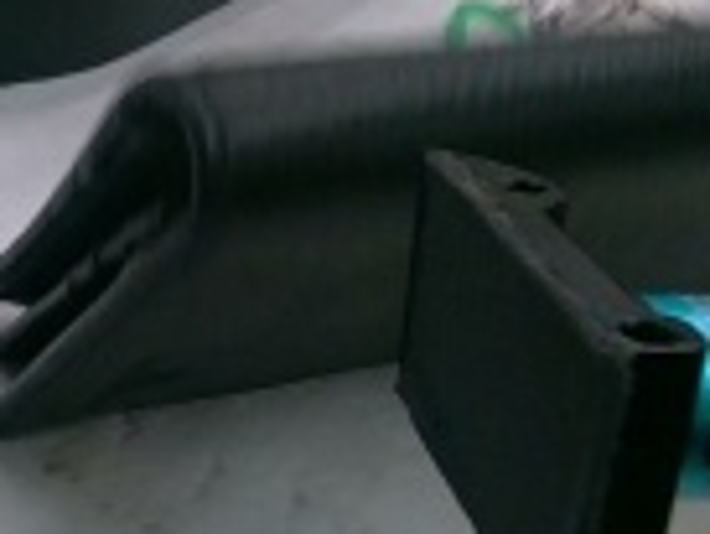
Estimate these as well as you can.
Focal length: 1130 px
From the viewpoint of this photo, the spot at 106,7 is 9.7 inches away.
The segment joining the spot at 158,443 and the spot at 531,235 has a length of 4.2 inches.
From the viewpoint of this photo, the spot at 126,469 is 7.1 inches away.
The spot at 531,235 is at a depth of 3.7 inches.
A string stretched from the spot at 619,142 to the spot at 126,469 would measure 3.5 inches.
